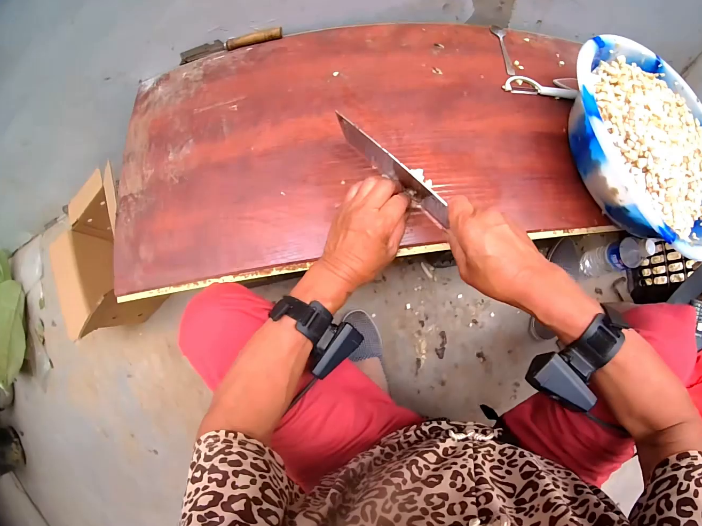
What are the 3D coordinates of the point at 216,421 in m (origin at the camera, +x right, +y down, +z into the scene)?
(-0.125, 0.136, 0.250)

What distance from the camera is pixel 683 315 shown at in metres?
0.211

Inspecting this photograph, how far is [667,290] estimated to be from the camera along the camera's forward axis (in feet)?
1.552

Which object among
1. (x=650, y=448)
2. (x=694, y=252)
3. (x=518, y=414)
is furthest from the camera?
(x=518, y=414)

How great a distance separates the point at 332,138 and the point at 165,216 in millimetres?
263

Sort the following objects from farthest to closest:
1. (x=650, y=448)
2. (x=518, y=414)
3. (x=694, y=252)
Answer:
1. (x=518, y=414)
2. (x=694, y=252)
3. (x=650, y=448)

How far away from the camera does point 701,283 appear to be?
1.062 feet

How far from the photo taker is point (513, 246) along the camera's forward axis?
0.253 metres

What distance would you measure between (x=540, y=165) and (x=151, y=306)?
2.803ft

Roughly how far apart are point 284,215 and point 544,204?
1.154 ft

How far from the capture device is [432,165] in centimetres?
40.7

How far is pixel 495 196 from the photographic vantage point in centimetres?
39.8

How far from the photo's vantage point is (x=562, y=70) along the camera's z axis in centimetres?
42.2

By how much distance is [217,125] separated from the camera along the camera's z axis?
1.430 ft

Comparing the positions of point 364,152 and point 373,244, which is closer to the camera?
point 373,244

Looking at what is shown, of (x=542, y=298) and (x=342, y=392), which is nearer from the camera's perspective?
(x=542, y=298)

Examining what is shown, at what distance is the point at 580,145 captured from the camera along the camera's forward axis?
35.5 centimetres

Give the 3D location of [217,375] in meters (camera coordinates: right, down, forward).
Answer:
(-0.141, 0.112, 0.306)

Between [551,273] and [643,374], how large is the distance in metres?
0.125

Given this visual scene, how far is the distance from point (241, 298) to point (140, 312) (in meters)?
0.523

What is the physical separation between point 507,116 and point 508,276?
0.300 m

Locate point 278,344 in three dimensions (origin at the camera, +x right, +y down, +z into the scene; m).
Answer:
(-0.071, 0.077, 0.305)

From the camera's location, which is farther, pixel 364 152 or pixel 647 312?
pixel 364 152
